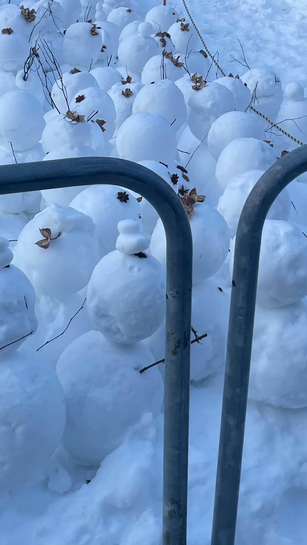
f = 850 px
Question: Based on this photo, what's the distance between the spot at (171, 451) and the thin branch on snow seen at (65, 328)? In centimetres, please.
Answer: ~76.7 centimetres

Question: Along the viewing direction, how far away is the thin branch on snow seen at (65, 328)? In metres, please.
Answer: The camera is 2.330 metres from the thin branch on snow seen at (65, 328).

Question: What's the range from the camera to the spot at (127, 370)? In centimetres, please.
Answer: It's about 212.2 centimetres away.

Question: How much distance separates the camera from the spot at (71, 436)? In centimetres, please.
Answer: That's 209.2 centimetres.

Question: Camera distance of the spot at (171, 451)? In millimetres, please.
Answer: Approximately 1640 millimetres.

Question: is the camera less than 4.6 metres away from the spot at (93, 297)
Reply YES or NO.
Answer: YES.

